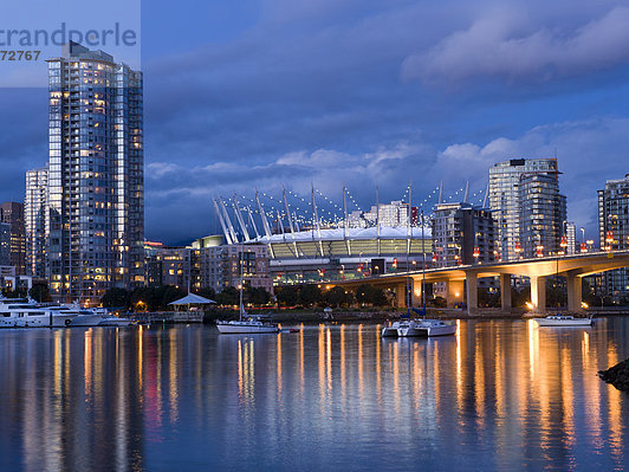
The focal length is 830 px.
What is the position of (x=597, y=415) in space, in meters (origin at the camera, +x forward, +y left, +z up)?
(29.89, -10.20, -6.48)

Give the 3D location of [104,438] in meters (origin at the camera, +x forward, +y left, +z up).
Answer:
(26.30, 6.64, -6.40)

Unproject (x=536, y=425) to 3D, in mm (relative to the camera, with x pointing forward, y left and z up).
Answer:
(28150, -7519, -6419)

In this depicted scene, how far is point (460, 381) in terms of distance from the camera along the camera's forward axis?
4167 cm

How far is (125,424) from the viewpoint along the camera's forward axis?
1139 inches

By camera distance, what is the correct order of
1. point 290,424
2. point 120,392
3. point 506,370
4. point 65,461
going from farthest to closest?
point 506,370, point 120,392, point 290,424, point 65,461

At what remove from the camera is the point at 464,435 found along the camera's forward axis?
2628 cm

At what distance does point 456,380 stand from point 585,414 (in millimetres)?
12323

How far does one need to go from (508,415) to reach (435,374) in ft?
50.3

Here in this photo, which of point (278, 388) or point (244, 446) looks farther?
point (278, 388)

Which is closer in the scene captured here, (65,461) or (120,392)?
(65,461)

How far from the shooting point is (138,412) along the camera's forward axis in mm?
31722

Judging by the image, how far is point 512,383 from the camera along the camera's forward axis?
40.5 meters

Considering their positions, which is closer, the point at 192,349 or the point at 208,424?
the point at 208,424

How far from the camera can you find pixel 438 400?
3452cm

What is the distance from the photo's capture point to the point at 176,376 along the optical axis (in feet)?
147

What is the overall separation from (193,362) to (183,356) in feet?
19.4

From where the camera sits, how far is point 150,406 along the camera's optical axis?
33.3 metres

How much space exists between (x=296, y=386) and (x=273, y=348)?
29.0 meters

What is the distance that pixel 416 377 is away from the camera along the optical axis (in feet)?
142

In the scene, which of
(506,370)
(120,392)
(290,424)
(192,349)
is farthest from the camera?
(192,349)

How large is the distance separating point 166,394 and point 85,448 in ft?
40.4

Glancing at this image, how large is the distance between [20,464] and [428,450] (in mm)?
11476
